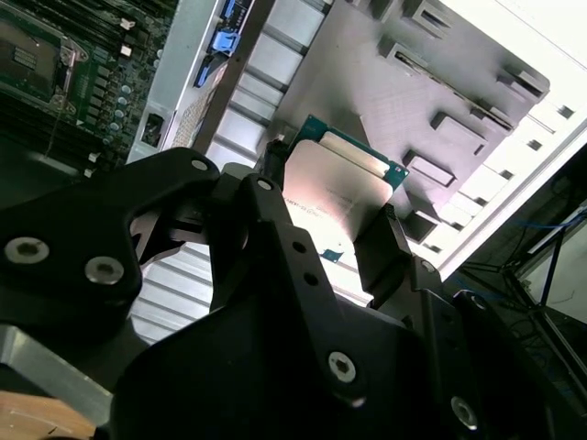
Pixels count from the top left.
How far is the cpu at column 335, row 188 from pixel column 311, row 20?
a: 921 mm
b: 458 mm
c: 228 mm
c
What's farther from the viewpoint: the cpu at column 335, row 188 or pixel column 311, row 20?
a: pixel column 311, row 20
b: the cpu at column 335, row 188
a
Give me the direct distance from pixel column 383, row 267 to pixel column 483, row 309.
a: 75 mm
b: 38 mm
b
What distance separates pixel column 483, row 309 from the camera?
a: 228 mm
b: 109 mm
b
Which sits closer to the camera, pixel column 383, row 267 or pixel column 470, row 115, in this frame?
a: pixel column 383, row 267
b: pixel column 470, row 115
a
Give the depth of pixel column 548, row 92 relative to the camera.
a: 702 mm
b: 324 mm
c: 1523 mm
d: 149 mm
b
